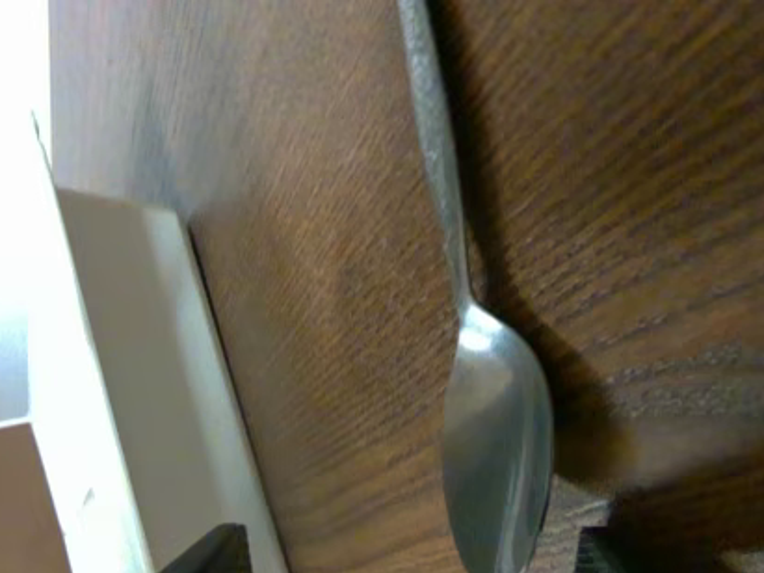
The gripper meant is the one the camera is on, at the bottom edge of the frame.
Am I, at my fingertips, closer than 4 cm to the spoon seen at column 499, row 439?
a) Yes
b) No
a)
